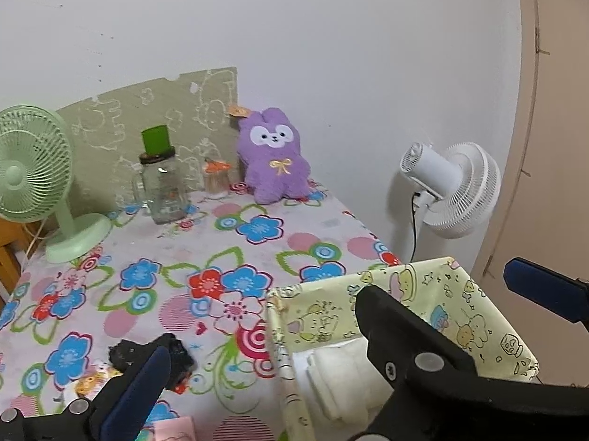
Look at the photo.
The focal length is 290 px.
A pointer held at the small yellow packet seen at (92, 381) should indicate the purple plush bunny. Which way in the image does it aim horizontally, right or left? right
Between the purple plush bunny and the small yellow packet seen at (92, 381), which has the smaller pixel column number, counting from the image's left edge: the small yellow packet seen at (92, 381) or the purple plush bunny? the small yellow packet
